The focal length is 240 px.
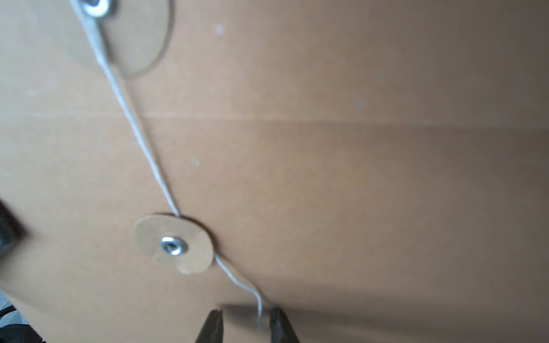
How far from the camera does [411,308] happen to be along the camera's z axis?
8.1cm

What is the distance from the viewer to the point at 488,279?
7.1 centimetres

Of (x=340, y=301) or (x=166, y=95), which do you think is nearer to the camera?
(x=166, y=95)

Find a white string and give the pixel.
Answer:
(138, 133)

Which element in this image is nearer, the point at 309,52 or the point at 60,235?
the point at 309,52

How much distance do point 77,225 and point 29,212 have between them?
0.053 feet

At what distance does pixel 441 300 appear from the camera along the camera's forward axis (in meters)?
0.08

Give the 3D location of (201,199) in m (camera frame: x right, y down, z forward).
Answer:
(-0.019, 0.007, 0.060)

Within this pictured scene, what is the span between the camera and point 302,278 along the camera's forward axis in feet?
0.25

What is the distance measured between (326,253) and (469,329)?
5.6 cm

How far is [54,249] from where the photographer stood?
7.6 centimetres

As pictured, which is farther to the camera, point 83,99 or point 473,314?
point 473,314

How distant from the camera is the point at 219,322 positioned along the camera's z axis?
82 mm

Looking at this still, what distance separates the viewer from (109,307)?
0.10 metres

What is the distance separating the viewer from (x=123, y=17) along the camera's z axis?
0.127ft

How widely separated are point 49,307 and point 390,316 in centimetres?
15.4

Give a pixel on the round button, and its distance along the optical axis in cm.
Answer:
(174, 244), 6.8 cm

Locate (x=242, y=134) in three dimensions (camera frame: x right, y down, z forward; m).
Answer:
(-0.007, -0.007, 0.050)

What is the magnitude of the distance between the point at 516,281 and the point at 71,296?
157 millimetres
